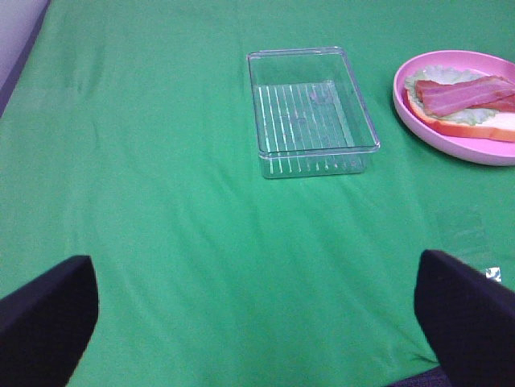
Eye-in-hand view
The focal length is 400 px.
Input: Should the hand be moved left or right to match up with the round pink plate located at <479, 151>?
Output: right
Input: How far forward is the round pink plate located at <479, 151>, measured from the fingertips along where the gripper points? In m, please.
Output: 0.326
